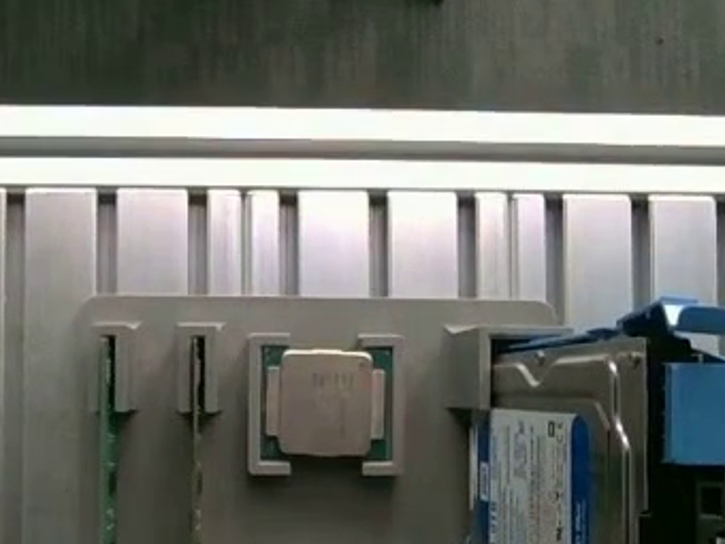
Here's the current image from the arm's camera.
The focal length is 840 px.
Relative to the camera, point (x=500, y=491) sits at a depth of 32.2cm.
Measured from the camera, the hard drive at pixel (x=566, y=517) is 26.5cm away.
From the lens, point (x=367, y=105) is about 128.8cm away.
Going straight from point (x=316, y=126) to the hard drive at pixel (x=566, y=517) covers 20.3cm.
In camera coordinates, point (x=3, y=50) has a depth of 119.9cm.
In camera coordinates, point (x=634, y=171) has a depth of 40.6cm.
Between point (x=316, y=126) and point (x=715, y=318), the one that lies farther from the camera is point (x=316, y=126).
